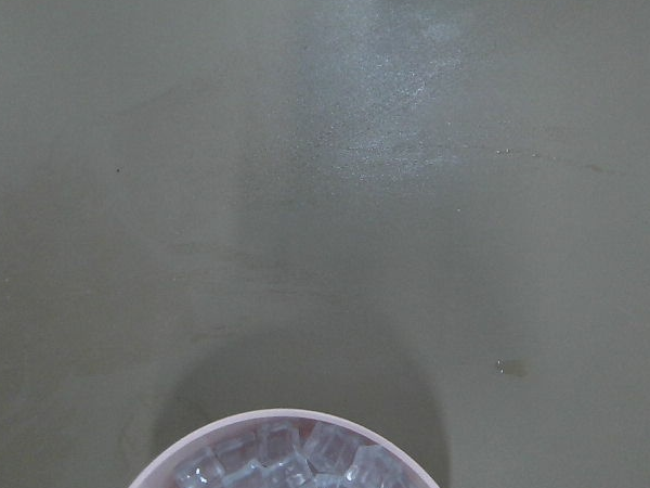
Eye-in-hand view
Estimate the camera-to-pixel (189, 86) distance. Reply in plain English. Relative to the camera, pixel (189, 86) sits at a depth of 15.6 inches.
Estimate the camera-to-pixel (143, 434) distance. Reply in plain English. Relative to the camera, pixel (143, 434) sits at a depth of 13.9 inches.
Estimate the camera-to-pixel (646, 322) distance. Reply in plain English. Relative to the camera, pixel (646, 322) sits at a depth of 13.4 inches.
